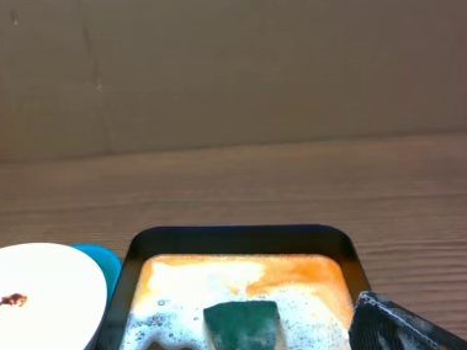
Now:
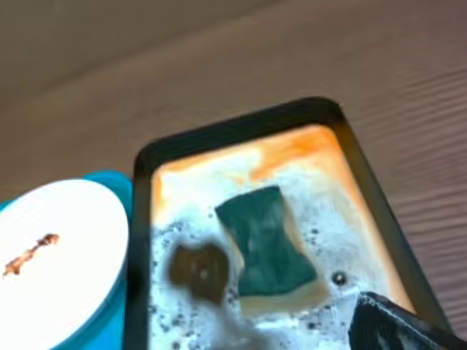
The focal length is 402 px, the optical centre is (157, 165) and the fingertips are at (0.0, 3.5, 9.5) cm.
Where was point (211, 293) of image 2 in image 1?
out of view
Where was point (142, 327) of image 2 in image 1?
out of view
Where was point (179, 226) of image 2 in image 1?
[159, 321]
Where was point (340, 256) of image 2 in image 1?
out of view
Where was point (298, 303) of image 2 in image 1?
out of view
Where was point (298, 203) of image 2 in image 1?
[293, 329]
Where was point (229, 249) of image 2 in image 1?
out of view
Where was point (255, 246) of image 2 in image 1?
out of view
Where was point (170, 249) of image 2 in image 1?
[144, 343]
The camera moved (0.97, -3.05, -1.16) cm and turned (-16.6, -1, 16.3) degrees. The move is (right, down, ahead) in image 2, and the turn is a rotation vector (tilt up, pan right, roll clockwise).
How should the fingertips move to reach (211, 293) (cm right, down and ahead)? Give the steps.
In image 1: out of view, so can't triangulate
Estimated depth ≈ 29.7 cm
Right of the camera = (x - centre x) × depth / focal length = (211 - 157) × 29.7 / 402 = 4.0 cm
Down from the camera = (y - centre y) × depth / focal length = (293 - 165) × 29.7 / 402 = 9.5 cm
From the fingertips = (right, down, depth) - fingertips = (4.0, 9.5, 29.7) - (0.0, 3.5, 9.5) = (4.0, 6.0, 20.2) cm
Between the fingers? no
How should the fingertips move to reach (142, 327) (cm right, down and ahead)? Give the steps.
In image 1: out of view, so can't triangulate
Estimated depth ≈ 29.4 cm
Right of the camera = (x - centre x) × depth / focal length = (142 - 157) × 29.4 / 402 = -1.1 cm
Down from the camera = (y - centre y) × depth / focal length = (327 - 165) × 29.4 / 402 = 11.8 cm
From the fingertips = (right, down, depth) - fingertips = (-1.1, 11.8, 29.4) - (0.0, 3.5, 9.5) = (-1.1, 8.3, 19.9) cm
Between the fingers? no
